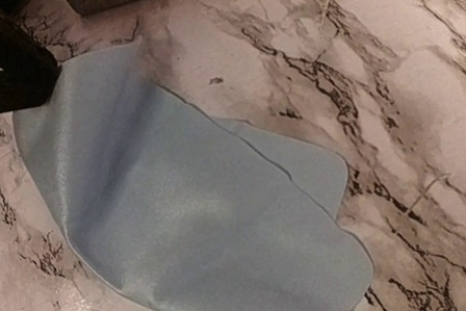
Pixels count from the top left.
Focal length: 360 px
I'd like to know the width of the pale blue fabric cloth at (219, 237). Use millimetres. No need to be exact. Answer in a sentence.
In reality, the pale blue fabric cloth at (219, 237) is 68 mm wide.
